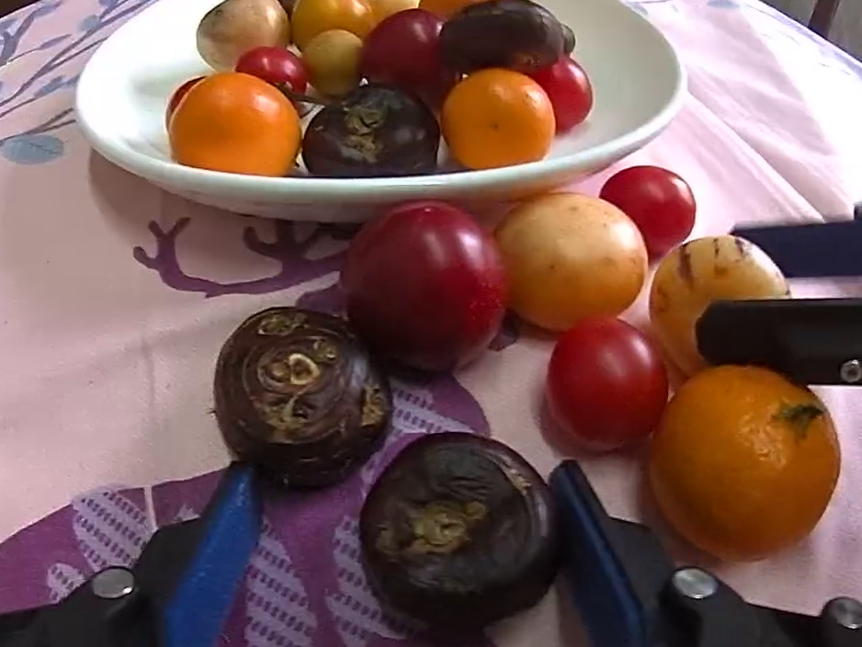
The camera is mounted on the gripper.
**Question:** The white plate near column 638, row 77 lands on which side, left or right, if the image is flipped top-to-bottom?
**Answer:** right

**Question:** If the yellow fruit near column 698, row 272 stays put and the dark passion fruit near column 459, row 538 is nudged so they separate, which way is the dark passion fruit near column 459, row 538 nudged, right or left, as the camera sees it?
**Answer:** left

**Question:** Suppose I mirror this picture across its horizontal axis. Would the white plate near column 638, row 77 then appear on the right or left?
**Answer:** right

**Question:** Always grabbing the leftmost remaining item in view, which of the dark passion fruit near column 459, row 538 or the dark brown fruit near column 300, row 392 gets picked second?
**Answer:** the dark passion fruit

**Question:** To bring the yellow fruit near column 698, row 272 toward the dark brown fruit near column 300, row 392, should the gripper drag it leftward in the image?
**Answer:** yes

